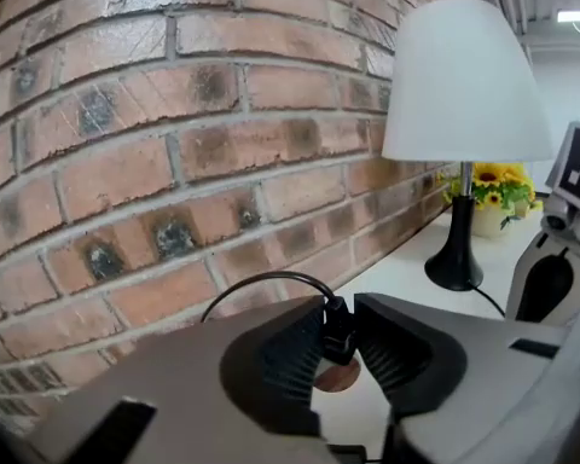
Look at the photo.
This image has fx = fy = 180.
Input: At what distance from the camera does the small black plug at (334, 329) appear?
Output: around 0.103 m
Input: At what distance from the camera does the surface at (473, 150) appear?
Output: around 0.082 m
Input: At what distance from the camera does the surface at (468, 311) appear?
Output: around 0.156 m
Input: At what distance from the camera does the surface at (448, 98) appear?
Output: around 0.084 m
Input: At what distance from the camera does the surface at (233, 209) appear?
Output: around 0.183 m
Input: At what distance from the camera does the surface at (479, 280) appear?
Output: around 0.177 m
